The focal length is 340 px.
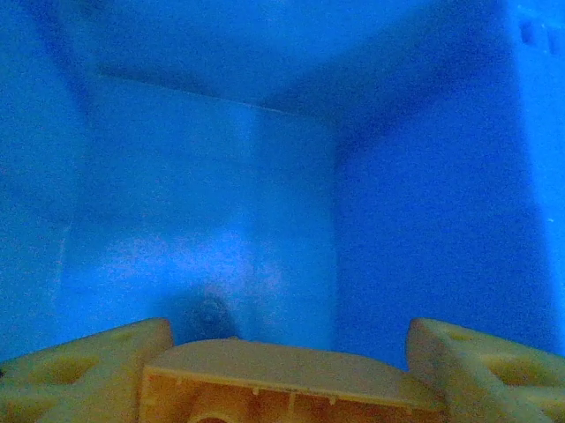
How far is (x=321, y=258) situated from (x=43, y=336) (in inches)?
4.94

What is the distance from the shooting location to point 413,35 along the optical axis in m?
0.13

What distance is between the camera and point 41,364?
0.07 meters

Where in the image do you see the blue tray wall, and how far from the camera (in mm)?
[406,211], 134 mm

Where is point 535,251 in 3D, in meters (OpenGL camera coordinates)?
(0.065, -0.010, -0.087)

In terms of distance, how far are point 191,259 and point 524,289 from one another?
12.7 centimetres

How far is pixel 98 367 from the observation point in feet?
0.21

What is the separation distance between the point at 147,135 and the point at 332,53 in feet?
0.31

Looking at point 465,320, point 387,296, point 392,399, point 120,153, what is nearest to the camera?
point 392,399

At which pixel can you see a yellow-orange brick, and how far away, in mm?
(276, 381), 64 mm

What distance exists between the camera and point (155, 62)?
0.15 metres

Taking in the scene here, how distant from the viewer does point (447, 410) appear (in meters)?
0.07

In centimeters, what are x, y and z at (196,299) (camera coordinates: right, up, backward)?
(-3.9, -4.0, -15.7)

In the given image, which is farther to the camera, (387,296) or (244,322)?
(244,322)

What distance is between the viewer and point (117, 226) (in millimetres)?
153

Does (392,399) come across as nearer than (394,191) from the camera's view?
Yes

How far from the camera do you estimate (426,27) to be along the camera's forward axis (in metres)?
0.12

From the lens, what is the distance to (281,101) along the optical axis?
17.3 cm

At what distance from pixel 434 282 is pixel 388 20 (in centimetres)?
9.1
